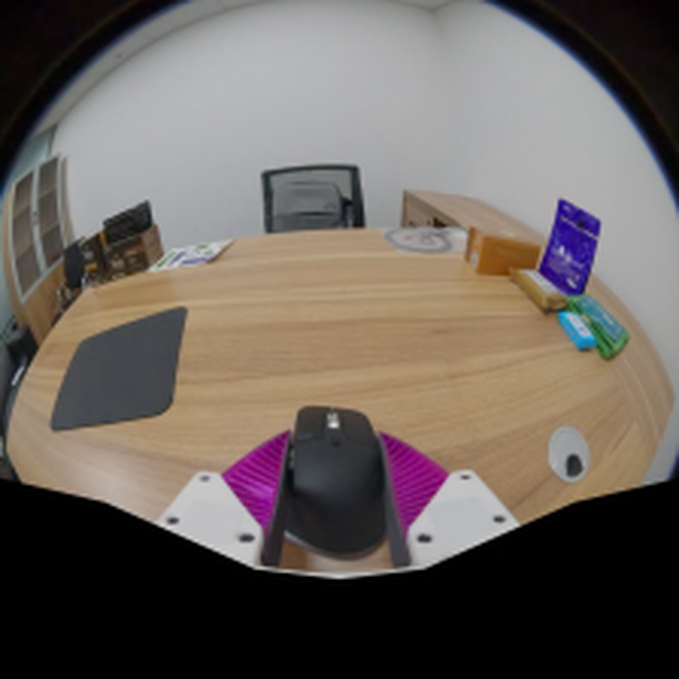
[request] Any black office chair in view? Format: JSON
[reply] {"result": true}
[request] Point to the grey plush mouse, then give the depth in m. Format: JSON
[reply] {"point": null, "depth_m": null}
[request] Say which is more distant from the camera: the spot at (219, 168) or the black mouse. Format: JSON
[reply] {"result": "spot at (219, 168)"}
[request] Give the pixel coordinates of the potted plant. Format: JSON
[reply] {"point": null}
